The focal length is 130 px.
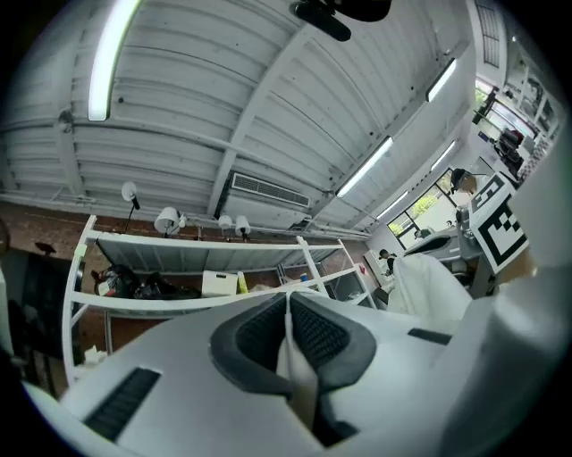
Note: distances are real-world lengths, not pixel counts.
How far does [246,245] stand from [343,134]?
190.0cm

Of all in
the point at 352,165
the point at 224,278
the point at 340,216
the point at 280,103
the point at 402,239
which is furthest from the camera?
the point at 402,239

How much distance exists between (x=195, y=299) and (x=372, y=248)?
5.91 m

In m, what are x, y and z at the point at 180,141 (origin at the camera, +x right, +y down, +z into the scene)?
(-1.076, -0.893, 1.033)

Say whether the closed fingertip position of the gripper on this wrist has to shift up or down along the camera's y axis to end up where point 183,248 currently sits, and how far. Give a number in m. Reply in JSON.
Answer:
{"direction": "down", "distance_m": 0.100}

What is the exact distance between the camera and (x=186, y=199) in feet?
5.26

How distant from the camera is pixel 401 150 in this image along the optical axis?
2.06m

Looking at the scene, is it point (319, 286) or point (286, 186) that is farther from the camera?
point (286, 186)

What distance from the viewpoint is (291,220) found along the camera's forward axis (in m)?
2.29

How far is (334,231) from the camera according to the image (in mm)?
3166

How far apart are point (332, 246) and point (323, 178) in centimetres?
115.4

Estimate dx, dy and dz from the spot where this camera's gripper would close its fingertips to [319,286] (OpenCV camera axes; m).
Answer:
(0.332, 0.545, 1.170)

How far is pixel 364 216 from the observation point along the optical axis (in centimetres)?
362.7

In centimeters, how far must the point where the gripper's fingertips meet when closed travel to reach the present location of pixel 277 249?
120.6

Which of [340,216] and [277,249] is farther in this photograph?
[340,216]

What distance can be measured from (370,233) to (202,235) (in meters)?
5.68

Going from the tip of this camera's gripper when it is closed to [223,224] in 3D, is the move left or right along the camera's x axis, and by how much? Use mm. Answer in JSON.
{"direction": "left", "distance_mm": 584}

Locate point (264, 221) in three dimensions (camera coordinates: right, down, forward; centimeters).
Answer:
(-32.4, -9.8, 206.5)

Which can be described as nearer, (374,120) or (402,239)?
(374,120)

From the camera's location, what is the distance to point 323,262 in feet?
8.50

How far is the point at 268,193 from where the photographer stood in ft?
5.53

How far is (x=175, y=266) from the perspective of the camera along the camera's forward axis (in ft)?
3.39

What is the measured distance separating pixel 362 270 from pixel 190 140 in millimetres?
3011

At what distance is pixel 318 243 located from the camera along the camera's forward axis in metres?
3.12

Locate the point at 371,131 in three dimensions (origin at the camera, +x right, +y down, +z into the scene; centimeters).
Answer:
(131.4, -149.0, 160.6)

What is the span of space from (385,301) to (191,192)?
3.10 meters

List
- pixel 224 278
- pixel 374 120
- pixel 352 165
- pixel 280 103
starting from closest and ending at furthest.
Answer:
pixel 224 278 → pixel 280 103 → pixel 374 120 → pixel 352 165
